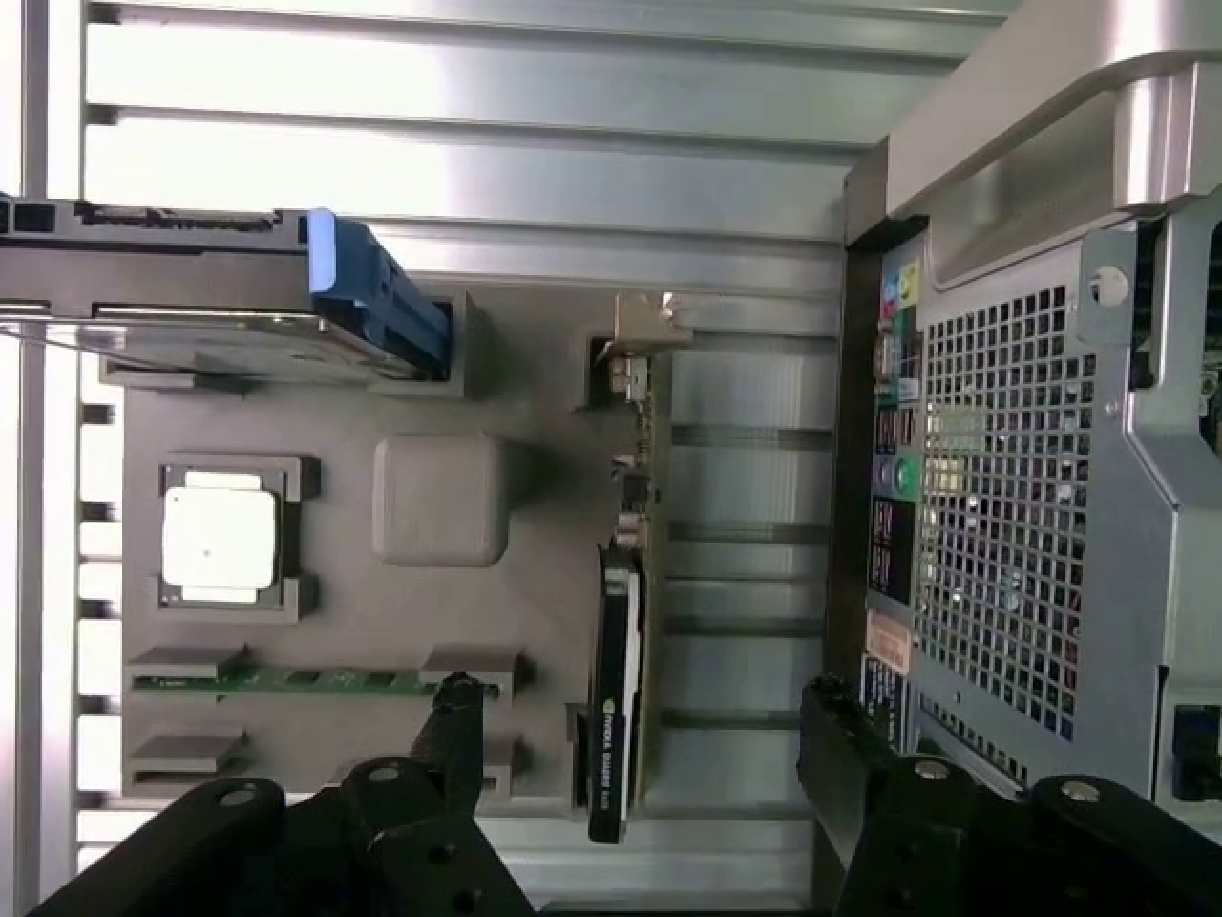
**Is it the processor or the grey holder that's closer to the camera?
[1] the grey holder
[2] the processor**
[1]

**Ignore everything else; how wide is the grey holder?
[1] 29 mm
[2] 48 mm**
[1]

**From where this photo was taken, how far away is the memory stick?
[1] 586 mm
[2] 291 mm**
[2]

